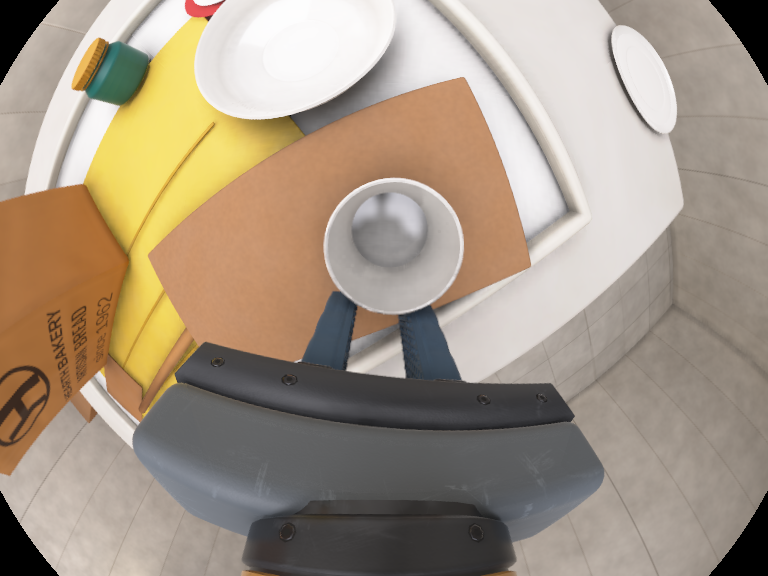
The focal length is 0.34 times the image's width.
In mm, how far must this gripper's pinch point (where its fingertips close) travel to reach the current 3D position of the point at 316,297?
58

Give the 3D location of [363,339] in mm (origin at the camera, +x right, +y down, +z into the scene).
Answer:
(-22, 55, 277)

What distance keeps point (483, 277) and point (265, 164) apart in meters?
0.209

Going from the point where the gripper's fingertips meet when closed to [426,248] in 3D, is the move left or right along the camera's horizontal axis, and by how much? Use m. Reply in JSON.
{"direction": "right", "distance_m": 0.035}

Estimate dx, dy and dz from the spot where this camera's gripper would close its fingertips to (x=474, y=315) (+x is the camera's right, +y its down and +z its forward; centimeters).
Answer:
(10.5, 3.0, 7.4)

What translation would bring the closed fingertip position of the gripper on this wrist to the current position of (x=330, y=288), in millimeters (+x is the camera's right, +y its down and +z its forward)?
(-42, -1, 12)

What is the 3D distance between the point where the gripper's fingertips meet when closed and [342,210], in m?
0.090

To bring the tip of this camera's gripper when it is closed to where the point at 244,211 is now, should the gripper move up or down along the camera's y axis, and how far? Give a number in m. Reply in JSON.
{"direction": "up", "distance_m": 0.066}

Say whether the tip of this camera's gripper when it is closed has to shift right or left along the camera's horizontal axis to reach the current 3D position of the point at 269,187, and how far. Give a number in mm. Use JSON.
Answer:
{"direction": "left", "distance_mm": 90}

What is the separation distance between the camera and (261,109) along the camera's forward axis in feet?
0.546

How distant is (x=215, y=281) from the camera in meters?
0.216

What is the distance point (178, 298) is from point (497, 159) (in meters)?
0.338

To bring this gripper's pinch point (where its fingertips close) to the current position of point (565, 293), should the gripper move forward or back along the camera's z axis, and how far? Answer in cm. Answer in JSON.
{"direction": "forward", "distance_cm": 6.7}

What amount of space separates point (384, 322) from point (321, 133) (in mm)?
169

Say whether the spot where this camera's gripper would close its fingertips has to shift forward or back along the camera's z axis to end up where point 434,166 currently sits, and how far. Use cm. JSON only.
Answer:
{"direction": "back", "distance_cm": 2.3}

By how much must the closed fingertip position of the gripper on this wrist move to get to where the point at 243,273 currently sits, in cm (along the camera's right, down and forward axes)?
(-12.4, -1.4, 0.6)

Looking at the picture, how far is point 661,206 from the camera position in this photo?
22.5 cm

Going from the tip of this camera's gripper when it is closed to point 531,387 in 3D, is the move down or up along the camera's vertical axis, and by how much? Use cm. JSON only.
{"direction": "down", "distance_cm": 3.5}

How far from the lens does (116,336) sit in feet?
0.895

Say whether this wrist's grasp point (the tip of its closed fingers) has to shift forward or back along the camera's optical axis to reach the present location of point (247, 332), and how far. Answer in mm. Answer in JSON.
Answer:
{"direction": "forward", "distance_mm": 28}
